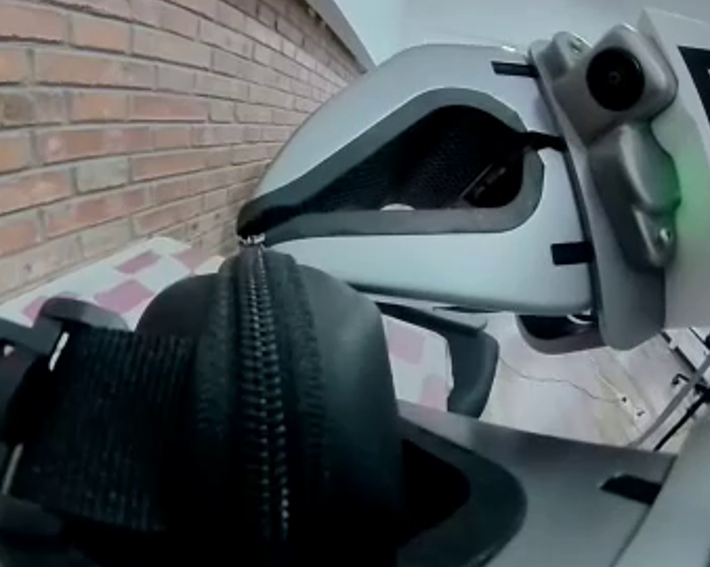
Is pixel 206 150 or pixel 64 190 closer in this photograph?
pixel 64 190

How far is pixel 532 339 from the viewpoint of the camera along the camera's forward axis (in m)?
0.131

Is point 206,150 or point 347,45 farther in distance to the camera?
point 347,45

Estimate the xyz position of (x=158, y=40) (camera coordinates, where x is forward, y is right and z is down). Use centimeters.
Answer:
(39.2, -32.1, -43.6)

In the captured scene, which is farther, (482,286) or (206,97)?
(206,97)

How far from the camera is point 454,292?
88 mm

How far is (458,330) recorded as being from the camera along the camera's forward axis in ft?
2.091

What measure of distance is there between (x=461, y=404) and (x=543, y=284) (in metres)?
0.810

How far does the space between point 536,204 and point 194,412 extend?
0.374ft

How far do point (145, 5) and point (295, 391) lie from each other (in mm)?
634

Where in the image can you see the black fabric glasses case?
[356, 408]

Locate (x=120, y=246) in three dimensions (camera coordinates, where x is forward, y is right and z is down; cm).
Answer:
(48.6, -43.4, -6.3)

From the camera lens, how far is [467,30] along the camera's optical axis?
2.496m

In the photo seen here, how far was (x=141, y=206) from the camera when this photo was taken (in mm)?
509

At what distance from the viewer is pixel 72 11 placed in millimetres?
222

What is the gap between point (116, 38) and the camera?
31.1cm

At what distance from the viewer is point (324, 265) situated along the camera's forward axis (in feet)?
0.274

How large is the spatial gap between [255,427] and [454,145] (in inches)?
4.62
